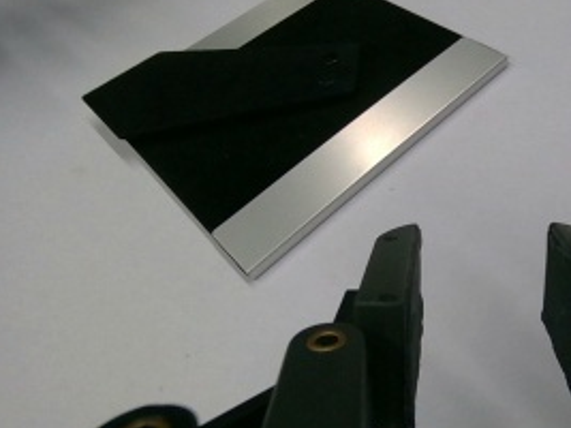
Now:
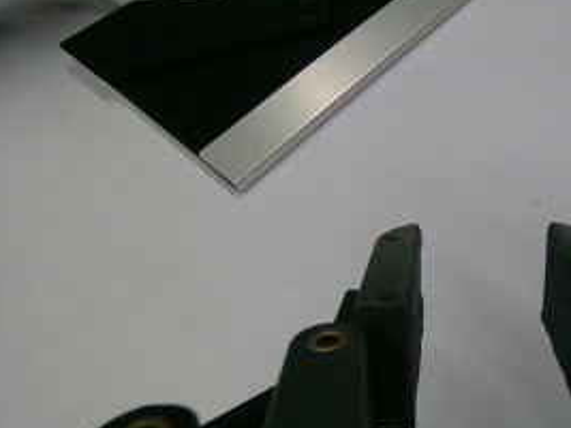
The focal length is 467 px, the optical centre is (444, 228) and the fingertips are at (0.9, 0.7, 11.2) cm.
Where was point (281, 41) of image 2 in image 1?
[305, 108]
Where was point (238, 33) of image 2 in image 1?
[261, 96]
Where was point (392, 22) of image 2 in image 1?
[422, 91]
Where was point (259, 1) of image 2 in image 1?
[285, 60]
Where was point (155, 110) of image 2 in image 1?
[172, 177]
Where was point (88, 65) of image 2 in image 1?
[108, 122]
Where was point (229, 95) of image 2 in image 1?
[248, 166]
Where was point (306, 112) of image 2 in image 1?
[326, 193]
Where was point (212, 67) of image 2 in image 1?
[232, 133]
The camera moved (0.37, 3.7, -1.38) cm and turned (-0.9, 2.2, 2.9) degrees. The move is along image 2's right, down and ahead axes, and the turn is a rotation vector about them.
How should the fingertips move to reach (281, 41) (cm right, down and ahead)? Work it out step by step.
Same point in image 1: (305, 108)
Lens distortion: small
Without the rotation = (305, 108) rotated by (0.9, -2.2, -2.9) degrees = (278, 106)
Parallax in y = 106 − 41 = 65 px
Pixels from centre = 106 − 228 = -122 px
Depth = (focal length × move down − pixels from centre × move ahead) ÷ parallax = (467 × 3.7 − (-122) × (-1.38)) ÷ 65 = (1727.9 − 168.36) ÷ 65 = 1559.54 ÷ 65 = 24.0 cm
Right of the camera = (x − centre x) × depth ÷ focal length = (281 − 444) × 24.0 ÷ 467 = -8.4 cm
Down from the camera = (y − centre y) × depth ÷ focal length = (41 − 228) × 24.0 ÷ 467 = -9.6 cm
From the fingertips = (right, down, depth) − fingertips = (-8.4, -9.6, 24.0) − (0.9, 0.7, 11.2) = (-9.3, -10.3, 12.8) cm
Between the fingers? no
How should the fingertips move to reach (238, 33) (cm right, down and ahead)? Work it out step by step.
Same point in image 1: (261, 96)
Lens distortion: small
Without the rotation = (261, 96) rotated by (0.9, -2.2, -2.9) degrees = (232, 96)
Parallax in y = 96 − 33 = 63 px
Pixels from centre = 96 − 228 = -132 px
Depth = (focal length × move down − pixels from centre × move ahead) ÷ parallax = (467 × 3.7 − (-132) × (-1.38)) ÷ 63 = (1727.9 − 182.16) ÷ 63 = 1545.74 ÷ 63 = 24.5 cm
Right of the camera = (x − centre x) × depth ÷ focal length = (238 − 444) × 24.5 ÷ 467 = -10.8 cm
Down from the camera = (y − centre y) × depth ÷ focal length = (33 − 228) × 24.5 ÷ 467 = -10.2 cm
From the fingertips = (right, down, depth) − fingertips = (-10.8, -10.2, 24.5) − (0.9, 0.7, 11.2) = (-11.7, -10.9, 13.3) cm
Between the fingers? no
